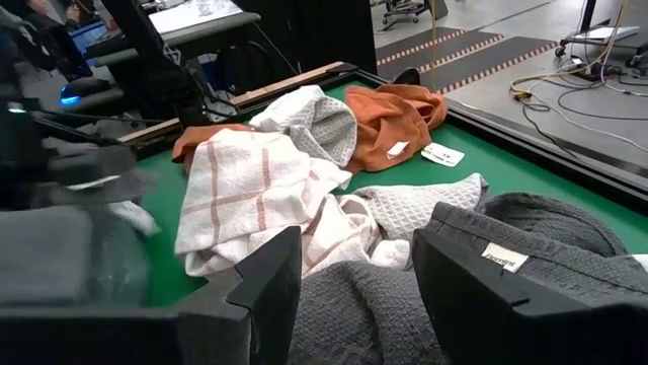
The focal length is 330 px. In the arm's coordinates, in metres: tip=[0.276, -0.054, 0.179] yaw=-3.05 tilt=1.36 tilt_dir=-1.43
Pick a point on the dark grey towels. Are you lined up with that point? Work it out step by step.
Dark grey towels: pixel (366, 303)
Spot straight below the gripper: (375, 311)
Gap right in the image ~ -0.004 m
Gap up in the image ~ 0.010 m
Image right, in the arm's axes = (cos(yaw), sin(yaw)) = (cos(-3.05), sin(-3.05)) = (-0.996, -0.091)
Image up, in the arm's axes = (-sin(yaw), cos(yaw)) = (0.091, -0.996)
Move = gap right * image right + gap up * image up = -0.004 * (-0.996, -0.091) + 0.010 * (0.091, -0.996) = (0.005, -0.010) m
Target = tip + move = (0.276, -0.054) + (0.005, -0.010) = (0.281, -0.064) m
Distance to move = sqrt(0.005**2 + (-0.010)**2) = 0.011 m
Lined up (within 0.02 m)? 0.011 < 0.02, so yes
